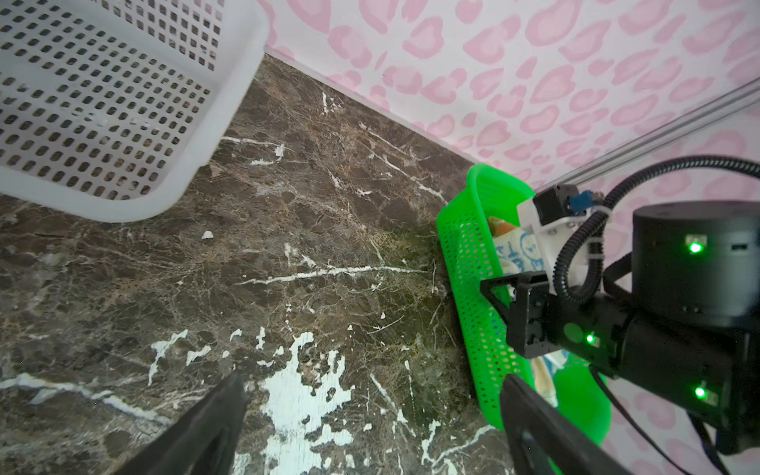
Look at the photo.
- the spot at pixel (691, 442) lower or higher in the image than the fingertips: Lower.
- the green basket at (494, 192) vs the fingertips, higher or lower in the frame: Higher.
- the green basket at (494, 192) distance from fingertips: 43.3 centimetres.
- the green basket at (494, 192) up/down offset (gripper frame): Down by 5.1 centimetres.
